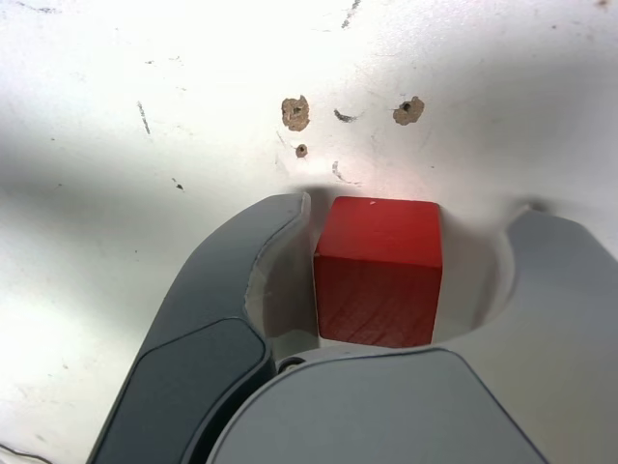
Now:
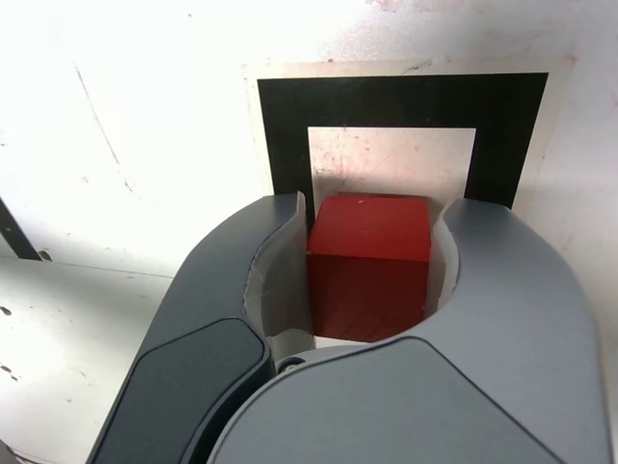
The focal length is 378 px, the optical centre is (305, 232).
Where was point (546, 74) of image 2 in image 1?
out of view
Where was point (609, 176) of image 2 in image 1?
out of view
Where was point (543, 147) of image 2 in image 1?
out of view
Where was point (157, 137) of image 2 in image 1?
out of view
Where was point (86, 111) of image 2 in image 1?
out of view
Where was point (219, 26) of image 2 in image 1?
out of view
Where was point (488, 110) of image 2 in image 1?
out of view
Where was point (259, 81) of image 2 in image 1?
out of view
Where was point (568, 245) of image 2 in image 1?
out of view
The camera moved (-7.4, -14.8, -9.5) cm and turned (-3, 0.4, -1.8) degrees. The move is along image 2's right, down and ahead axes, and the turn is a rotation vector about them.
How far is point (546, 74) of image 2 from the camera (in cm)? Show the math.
Same point in image 1: out of view, so can't triangulate
Estimated depth ≈ 11.8 cm
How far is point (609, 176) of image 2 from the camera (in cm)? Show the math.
Same point in image 1: out of view, so can't triangulate
Estimated depth ≈ 13.1 cm
